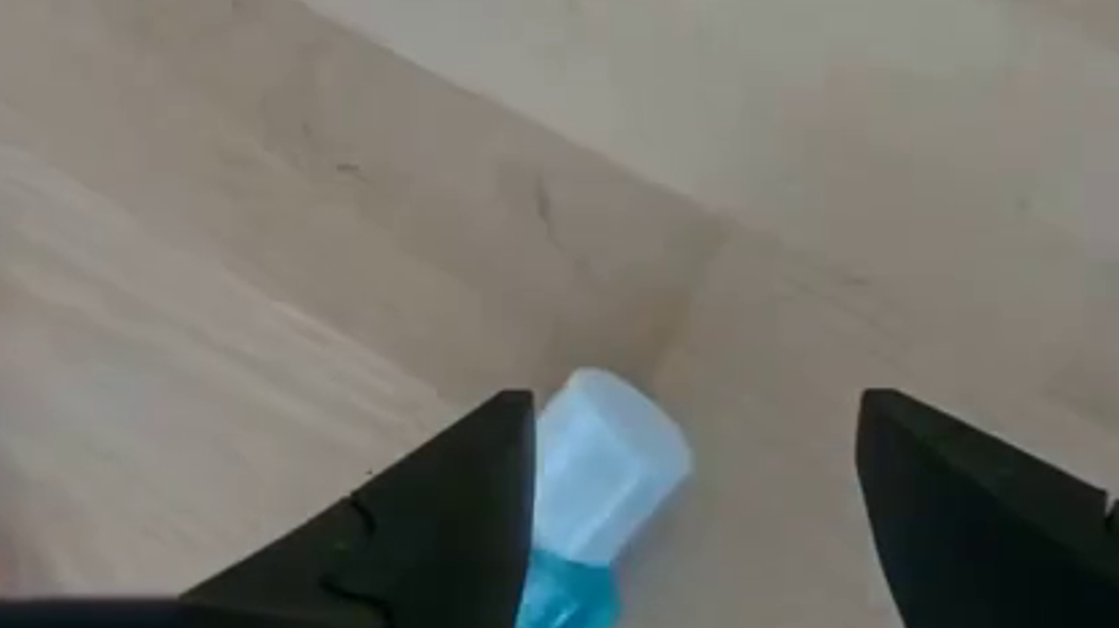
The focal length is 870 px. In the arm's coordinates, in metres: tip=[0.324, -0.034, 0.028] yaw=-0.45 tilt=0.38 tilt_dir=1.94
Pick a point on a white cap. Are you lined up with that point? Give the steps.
White cap: pixel (613, 446)
Where the gripper would land: (733, 373)
Error right in the picture ≈ -0.016 m
Error up in the picture ≈ -0.010 m
Picture right, in the arm's axes = (cos(yaw), sin(yaw)) = (cos(-0.45), sin(-0.45)) = (0.900, -0.435)
Picture up, in the arm's axes = (-sin(yaw), cos(yaw)) = (0.435, 0.900)
Move = error right × picture right + error up × picture up = -0.016 × (0.900, -0.435) + (-0.010) × (0.435, 0.900) = (-0.019, -0.002) m
New position = tip + move = (0.324, -0.034) + (-0.019, -0.002) = (0.305, -0.036) m
Distance to move = √((-0.019)² + (-0.002)²) = 0.019 m
Lined up (within 0.02 m)? 0.019 < 0.02, so yes
